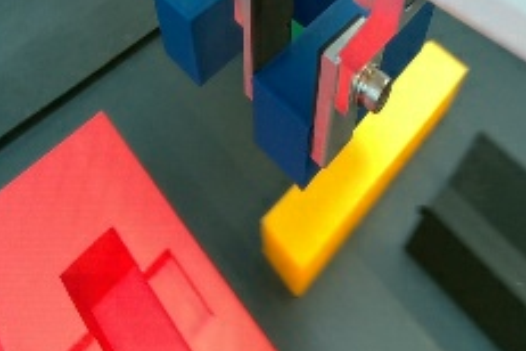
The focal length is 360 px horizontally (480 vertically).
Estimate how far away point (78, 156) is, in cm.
22.8
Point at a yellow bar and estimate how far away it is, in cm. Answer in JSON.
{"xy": [303, 231], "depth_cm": 23.0}
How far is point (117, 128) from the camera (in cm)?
30.7
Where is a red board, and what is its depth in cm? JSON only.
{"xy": [74, 349], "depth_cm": 18.3}
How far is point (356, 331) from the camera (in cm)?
24.2
